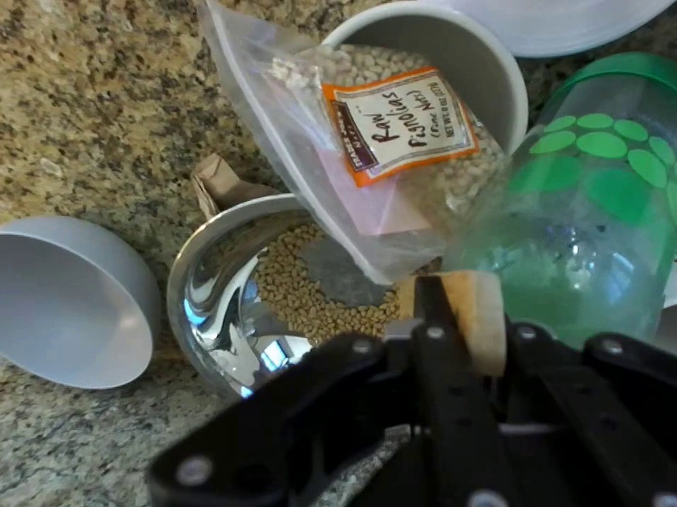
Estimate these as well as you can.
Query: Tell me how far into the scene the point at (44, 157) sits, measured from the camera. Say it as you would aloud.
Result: Seventeen inches.
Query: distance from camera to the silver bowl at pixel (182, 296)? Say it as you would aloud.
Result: Fifteen inches.
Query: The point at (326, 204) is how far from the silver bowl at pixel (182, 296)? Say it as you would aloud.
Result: Eight inches.
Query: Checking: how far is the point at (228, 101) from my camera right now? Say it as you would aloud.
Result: Fourteen inches.
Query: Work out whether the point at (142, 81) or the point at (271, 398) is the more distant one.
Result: The point at (142, 81).
